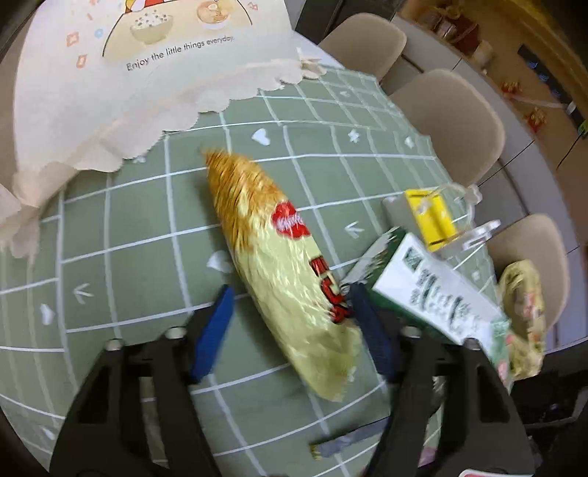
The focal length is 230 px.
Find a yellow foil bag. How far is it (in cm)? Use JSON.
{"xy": [279, 264], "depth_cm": 10.8}
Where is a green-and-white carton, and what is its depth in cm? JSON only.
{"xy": [437, 294], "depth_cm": 11.9}
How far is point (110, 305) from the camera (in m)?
0.097
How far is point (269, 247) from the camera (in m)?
0.110
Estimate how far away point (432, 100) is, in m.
0.552
